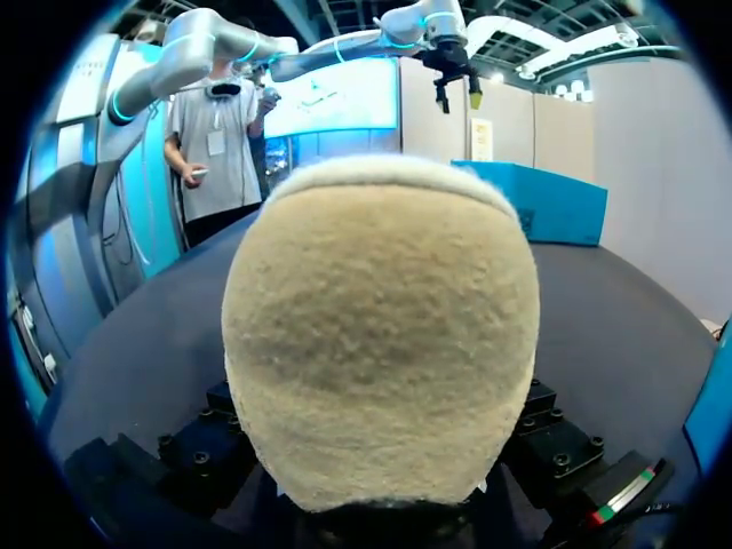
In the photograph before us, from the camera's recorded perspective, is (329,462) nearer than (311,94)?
Yes

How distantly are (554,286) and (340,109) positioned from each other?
188.2 cm

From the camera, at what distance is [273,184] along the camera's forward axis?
1.95 metres

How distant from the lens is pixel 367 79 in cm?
135.5

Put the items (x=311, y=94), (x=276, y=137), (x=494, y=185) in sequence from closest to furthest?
(x=494, y=185), (x=311, y=94), (x=276, y=137)

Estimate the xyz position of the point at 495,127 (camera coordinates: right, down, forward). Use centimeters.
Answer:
(110.3, -149.4, 180.0)

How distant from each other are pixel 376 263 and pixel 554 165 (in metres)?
2.82

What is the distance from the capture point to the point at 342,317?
4.3cm

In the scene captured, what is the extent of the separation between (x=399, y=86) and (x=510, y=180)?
1722 mm

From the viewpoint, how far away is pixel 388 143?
171.5 centimetres

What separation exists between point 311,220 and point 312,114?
6.493 ft

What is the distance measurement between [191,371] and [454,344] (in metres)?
0.19

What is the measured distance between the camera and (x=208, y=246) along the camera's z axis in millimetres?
411

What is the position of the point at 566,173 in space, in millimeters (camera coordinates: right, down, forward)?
(1906, -1117, 1757)

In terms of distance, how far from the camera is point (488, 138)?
6.099 feet

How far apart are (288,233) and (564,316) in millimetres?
252

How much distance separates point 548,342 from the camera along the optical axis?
0.16 m

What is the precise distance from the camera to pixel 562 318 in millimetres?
186

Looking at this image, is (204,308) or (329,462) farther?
(204,308)

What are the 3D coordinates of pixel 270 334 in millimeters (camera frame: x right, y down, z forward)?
(-23, 11, 45)

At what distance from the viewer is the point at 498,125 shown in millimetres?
1788

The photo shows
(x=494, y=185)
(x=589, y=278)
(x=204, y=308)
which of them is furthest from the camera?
(x=494, y=185)

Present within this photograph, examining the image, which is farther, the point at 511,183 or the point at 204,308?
the point at 511,183
